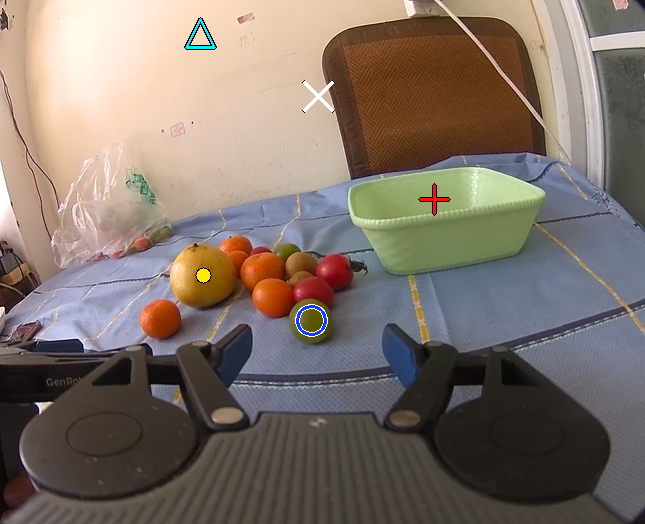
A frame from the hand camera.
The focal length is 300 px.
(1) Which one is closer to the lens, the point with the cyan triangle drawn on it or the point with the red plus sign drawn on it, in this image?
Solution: Going with the point with the red plus sign drawn on it.
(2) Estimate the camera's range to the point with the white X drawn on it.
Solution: About 47.2cm from the camera.
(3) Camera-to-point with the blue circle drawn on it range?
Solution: Roughly 18.7cm.
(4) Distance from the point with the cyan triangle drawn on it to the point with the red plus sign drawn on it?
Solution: Close to 53.1cm.
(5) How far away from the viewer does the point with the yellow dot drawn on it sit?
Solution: Approximately 24.8cm.
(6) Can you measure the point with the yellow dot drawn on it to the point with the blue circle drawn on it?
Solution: It comes to 11.5cm.
